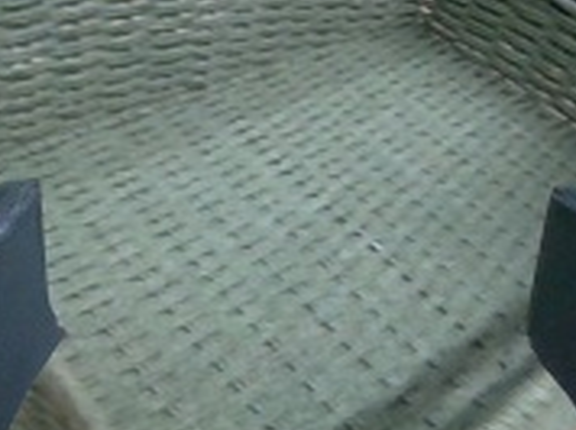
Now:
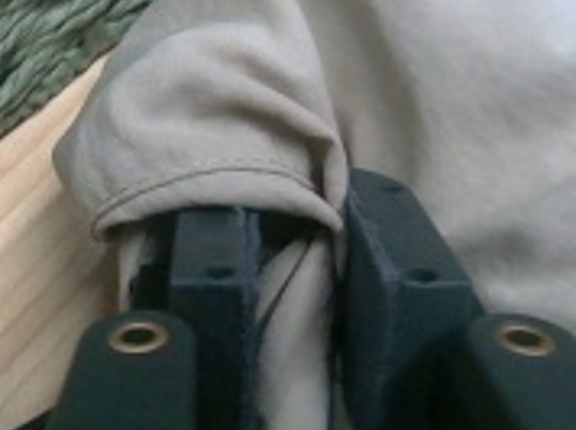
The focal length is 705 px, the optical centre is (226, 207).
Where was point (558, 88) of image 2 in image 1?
out of view
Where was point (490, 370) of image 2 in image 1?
on the gripper
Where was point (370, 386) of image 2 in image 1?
on the gripper
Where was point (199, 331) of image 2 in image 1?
on the gripper
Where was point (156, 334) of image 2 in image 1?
on the gripper
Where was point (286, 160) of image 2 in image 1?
out of view
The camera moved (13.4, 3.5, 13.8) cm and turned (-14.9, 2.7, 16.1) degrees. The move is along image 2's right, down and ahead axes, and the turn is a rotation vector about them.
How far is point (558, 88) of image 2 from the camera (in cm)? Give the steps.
Match in image 1: out of view, so can't triangulate
Depth: about 11.5 cm
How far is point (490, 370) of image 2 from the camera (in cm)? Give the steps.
Match in image 1: it moves with the camera, so can't triangulate
Depth: about 6.8 cm
